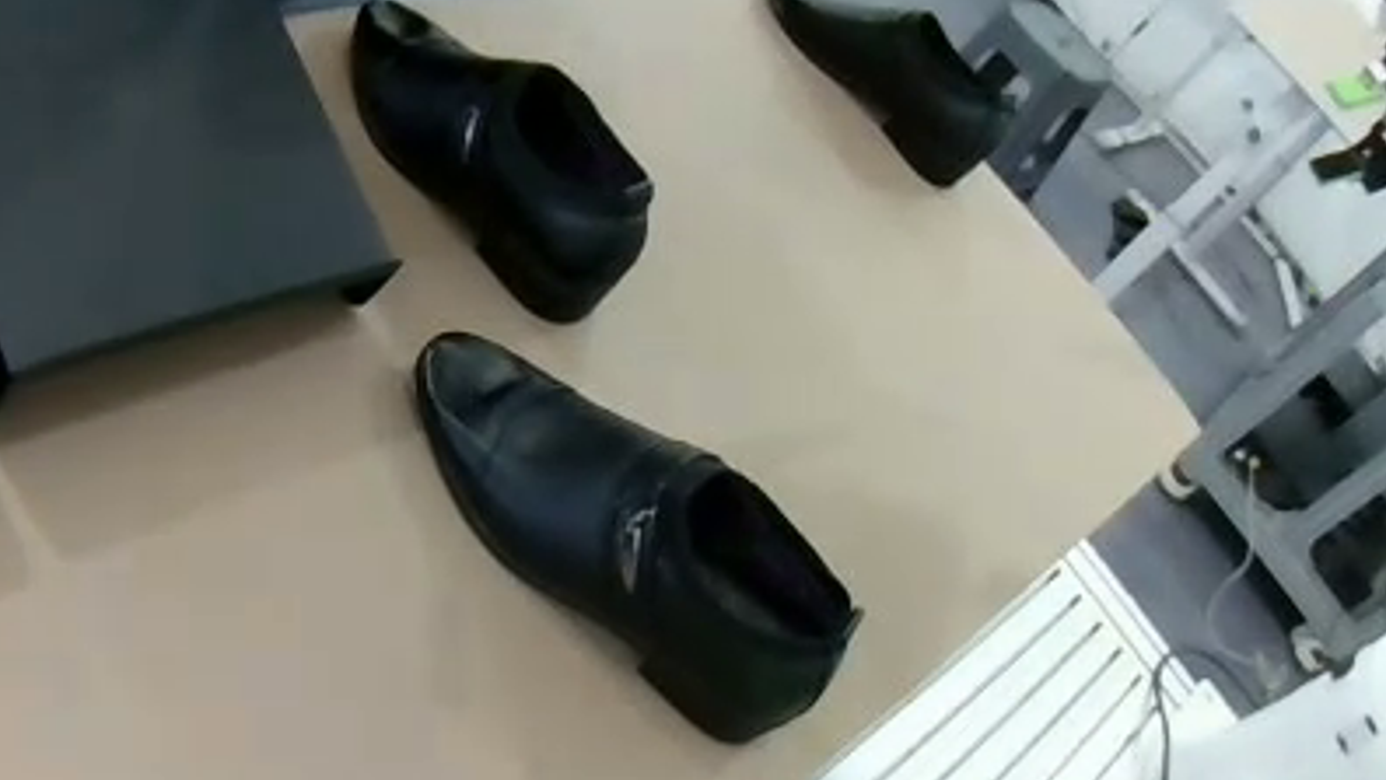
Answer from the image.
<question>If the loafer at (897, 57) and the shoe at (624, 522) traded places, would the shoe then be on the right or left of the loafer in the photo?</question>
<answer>right</answer>
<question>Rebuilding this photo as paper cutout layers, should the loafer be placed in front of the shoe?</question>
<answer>no</answer>
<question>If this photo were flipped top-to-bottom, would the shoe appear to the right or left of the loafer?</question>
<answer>left</answer>
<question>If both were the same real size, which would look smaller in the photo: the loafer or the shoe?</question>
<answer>the loafer</answer>
